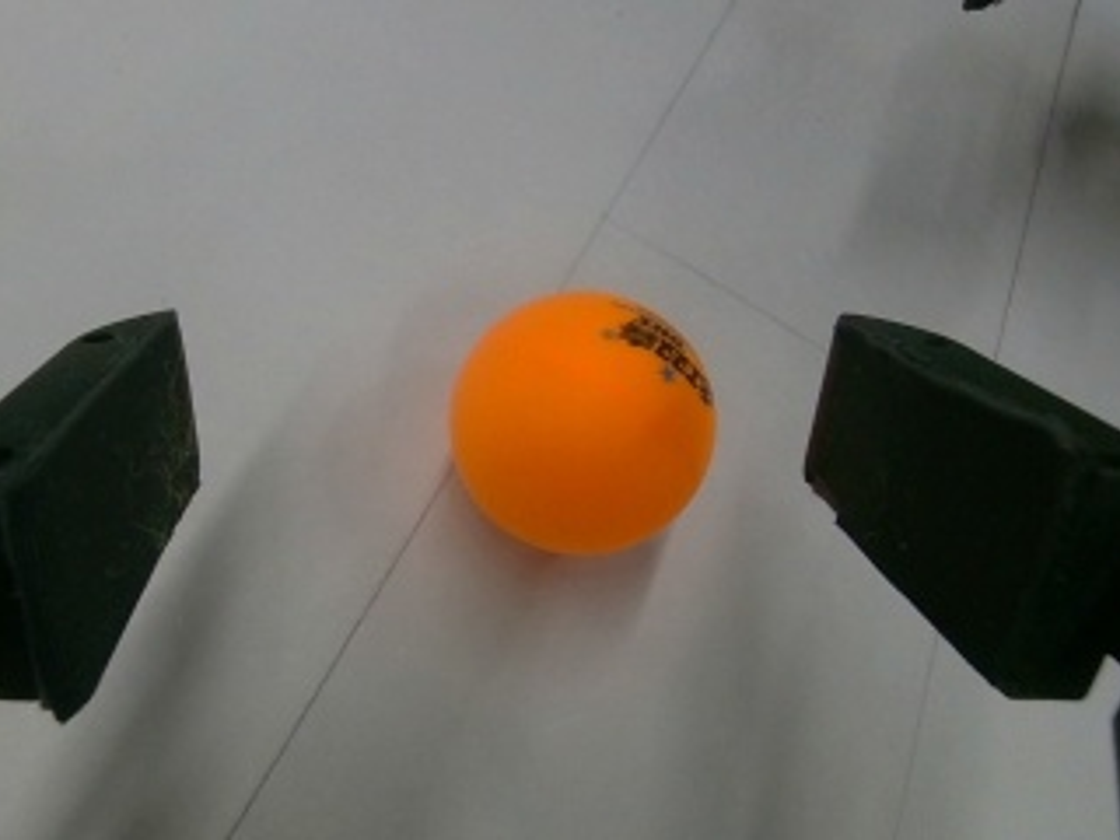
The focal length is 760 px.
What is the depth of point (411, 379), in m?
0.138
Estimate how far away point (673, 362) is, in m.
0.103
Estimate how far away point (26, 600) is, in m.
0.065
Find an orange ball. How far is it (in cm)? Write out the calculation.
Position in the image: (582, 411)
Opposite edges: (489, 517), (674, 331)
Apparent size = sqrt((674 - 489)^2 + (517 - 331)^2) = 262 px
Physical size: about 3.7 cm
Depth = focal length * physical size / apparent size = 760 * 3.7 / 262 = 10.7 cm
